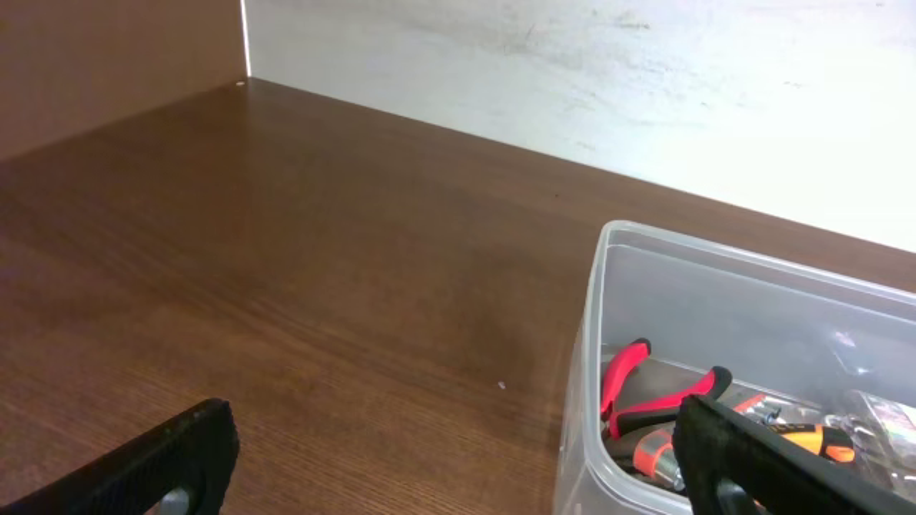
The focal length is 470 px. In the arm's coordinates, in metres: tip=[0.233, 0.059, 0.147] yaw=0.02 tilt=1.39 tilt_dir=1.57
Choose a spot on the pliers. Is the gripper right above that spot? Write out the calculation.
Pliers: pixel (619, 372)
Where the gripper would land: below the image
Gap right in the image ≈ 0.129 m
Gap up in the image ≈ 0.147 m
Image right, in the arm's axes = (cos(yaw), sin(yaw)) = (cos(0.02), sin(0.02)) = (1.000, 0.020)
Image up, in the arm's axes = (-sin(yaw), cos(yaw)) = (-0.020, 1.000)
Move = gap right × image right + gap up × image up = 0.129 × (1.000, 0.020) + 0.147 × (-0.020, 1.000) = (0.126, 0.150) m
Goal = tip + move = (0.233, 0.059) + (0.126, 0.150) = (0.359, 0.209) m
Distance to move = √(0.126² + 0.150²) = 0.196 m
Lined up (within 0.02 m)? 0.196 ≥ 0.02, so no
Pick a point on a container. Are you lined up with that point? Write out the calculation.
Container: pixel (744, 285)
Where the gripper would land: below the image
Gap right in the image ≈ 0.200 m
Gap up in the image ≈ 0.176 m
Image right, in the arm's axes = (cos(yaw), sin(yaw)) = (cos(0.02), sin(0.02)) = (1.000, 0.020)
Image up, in the arm's axes = (-sin(yaw), cos(yaw)) = (-0.020, 1.000)
Move = gap right × image right + gap up × image up = 0.200 × (1.000, 0.020) + 0.176 × (-0.020, 1.000) = (0.196, 0.180) m
Goal = tip + move = (0.233, 0.059) + (0.196, 0.180) = (0.429, 0.239) m
Distance to move = √(0.196² + 0.180²) = 0.266 m
Lined up (within 0.02 m)? 0.266 ≥ 0.02, so no
